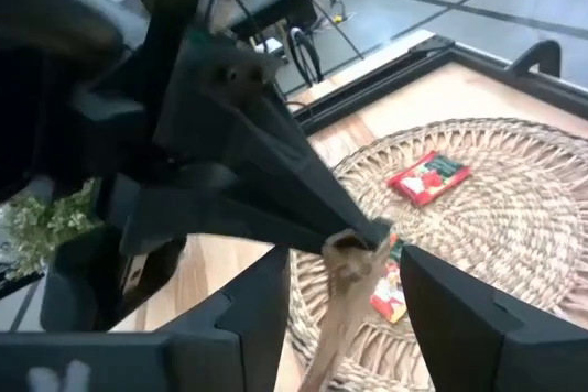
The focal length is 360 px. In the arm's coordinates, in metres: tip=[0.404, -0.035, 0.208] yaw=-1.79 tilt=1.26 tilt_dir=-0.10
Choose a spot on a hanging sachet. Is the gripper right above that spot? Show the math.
Hanging sachet: at (389, 295)
Going straight down, the gripper lands at: (349, 269)
Offset right in the picture: about -0.009 m, ignoring height (the point only appears right of the landing spot because of the viewpoint)
Offset up in the picture: about 0.125 m, ignoring height (the point only appears below the landing spot because of the viewpoint)
Picture right, in the arm's axes = (cos(yaw), sin(yaw)) = (cos(-1.79), sin(-1.79)) = (-0.217, -0.976)
Picture up, in the arm's axes = (-sin(yaw), cos(yaw)) = (0.976, -0.217)
Move = offset right * picture right + offset up * picture up = -0.009 * (-0.217, -0.976) + 0.125 * (0.976, -0.217) = (0.124, -0.018) m
New position = tip + move = (0.404, -0.035) + (0.124, -0.018) = (0.528, -0.053) m
Distance to move = sqrt(0.124^2 + (-0.018)^2) = 0.125 m
Lined up (within 0.02 m)? 0.125 >= 0.02, so no
